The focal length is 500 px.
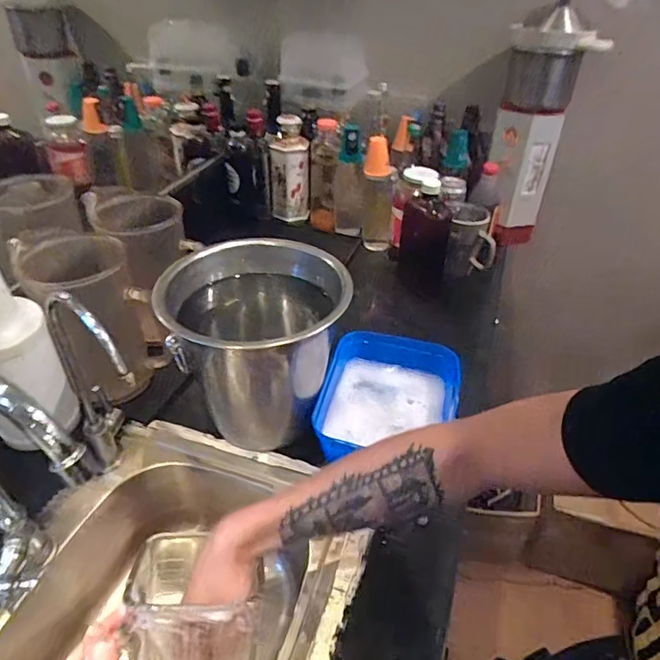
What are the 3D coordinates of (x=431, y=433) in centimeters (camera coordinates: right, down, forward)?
(9.1, 9.3, 44.3)

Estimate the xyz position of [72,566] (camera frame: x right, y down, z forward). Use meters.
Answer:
(-0.309, 0.284, 0.595)

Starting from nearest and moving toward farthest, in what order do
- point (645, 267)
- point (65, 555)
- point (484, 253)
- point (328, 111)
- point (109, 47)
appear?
point (65, 555)
point (484, 253)
point (328, 111)
point (645, 267)
point (109, 47)

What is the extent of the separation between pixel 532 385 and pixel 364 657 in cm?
103.2

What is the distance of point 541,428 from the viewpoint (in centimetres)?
39.8

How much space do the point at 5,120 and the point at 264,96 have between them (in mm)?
590

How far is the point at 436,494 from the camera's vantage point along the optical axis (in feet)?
1.422

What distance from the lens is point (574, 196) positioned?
1.110 m

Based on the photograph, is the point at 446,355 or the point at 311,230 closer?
the point at 446,355

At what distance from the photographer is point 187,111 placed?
46.17 inches

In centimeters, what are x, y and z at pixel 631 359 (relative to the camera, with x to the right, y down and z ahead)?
(83.7, 8.3, 137.8)

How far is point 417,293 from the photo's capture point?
107.1cm

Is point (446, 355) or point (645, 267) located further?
point (645, 267)

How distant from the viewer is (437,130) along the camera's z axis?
41.58 inches

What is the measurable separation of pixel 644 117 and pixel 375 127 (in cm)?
54.9

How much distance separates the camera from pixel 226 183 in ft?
3.677

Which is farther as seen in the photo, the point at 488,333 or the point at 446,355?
the point at 488,333

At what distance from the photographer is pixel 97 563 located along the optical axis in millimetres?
611

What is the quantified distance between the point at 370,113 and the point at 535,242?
482 mm

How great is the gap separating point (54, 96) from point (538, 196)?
4.219ft

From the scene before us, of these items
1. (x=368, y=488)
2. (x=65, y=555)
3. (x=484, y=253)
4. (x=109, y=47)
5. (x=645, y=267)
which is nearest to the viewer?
(x=368, y=488)

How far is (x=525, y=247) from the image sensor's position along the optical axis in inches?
44.92

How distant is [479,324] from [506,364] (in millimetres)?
193
